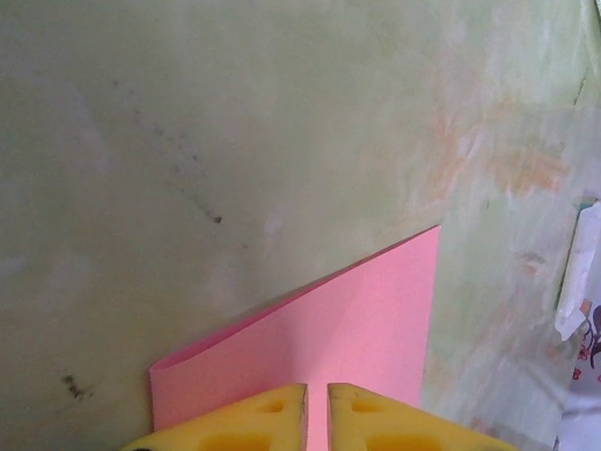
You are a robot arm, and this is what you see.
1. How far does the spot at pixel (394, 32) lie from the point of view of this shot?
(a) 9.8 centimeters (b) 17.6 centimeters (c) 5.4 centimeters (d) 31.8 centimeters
a
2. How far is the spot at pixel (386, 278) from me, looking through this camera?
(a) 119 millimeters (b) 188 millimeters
a
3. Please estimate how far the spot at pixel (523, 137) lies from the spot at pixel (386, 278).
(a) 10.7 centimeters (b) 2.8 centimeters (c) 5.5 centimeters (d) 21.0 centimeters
a
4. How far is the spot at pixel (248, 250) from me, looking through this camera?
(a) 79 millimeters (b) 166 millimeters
a
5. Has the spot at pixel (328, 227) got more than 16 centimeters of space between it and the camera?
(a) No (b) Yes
a
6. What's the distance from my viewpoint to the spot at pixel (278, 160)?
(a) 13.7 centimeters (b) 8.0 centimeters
b
